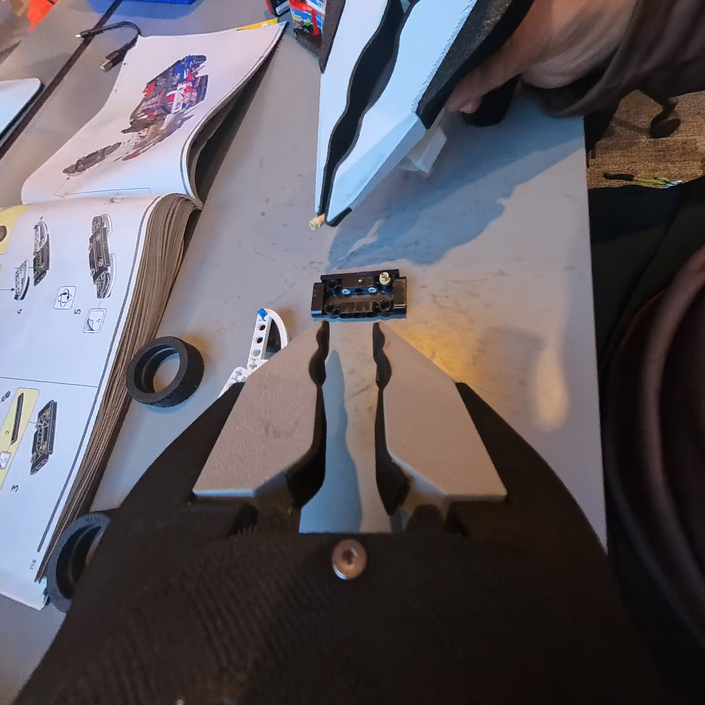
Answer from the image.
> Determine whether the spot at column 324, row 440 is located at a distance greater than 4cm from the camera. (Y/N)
Y
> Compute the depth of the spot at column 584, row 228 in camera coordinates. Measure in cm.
approximately 16.8cm
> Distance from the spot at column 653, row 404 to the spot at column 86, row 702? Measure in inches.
approximately 10.1in
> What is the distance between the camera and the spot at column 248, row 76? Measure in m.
approximately 0.270m
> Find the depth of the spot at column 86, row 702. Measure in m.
approximately 0.037m
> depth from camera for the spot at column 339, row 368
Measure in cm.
approximately 16.9cm
